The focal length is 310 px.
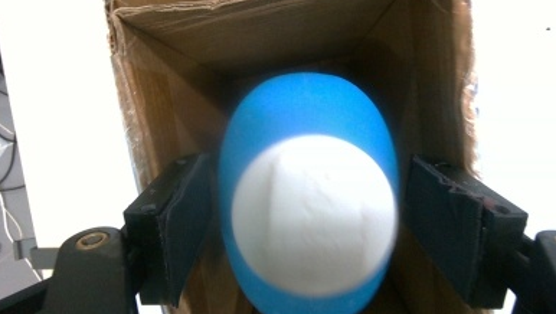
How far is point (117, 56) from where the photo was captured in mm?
87

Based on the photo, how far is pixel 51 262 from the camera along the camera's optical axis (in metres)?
0.301

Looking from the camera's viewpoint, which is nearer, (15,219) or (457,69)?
(457,69)

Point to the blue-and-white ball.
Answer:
(310,202)

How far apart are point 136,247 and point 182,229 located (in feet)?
0.036

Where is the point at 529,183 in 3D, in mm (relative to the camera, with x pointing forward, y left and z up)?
(243, -196, -21)

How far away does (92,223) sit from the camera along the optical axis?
0.954 ft

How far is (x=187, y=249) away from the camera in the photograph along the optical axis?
0.077 metres

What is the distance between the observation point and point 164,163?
0.089 meters

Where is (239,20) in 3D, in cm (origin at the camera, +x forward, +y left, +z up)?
(10.2, 1.3, 4.5)

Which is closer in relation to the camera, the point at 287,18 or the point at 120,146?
the point at 287,18

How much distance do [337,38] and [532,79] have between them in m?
0.179

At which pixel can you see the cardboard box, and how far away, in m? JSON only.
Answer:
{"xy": [150, 110], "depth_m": 0.098}

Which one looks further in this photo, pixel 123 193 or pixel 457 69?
pixel 123 193

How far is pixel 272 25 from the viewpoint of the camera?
115 millimetres

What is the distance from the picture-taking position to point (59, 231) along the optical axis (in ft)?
0.971

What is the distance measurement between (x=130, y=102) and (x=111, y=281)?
0.178ft

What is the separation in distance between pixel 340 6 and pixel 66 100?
0.270 meters

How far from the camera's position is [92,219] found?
29.0cm
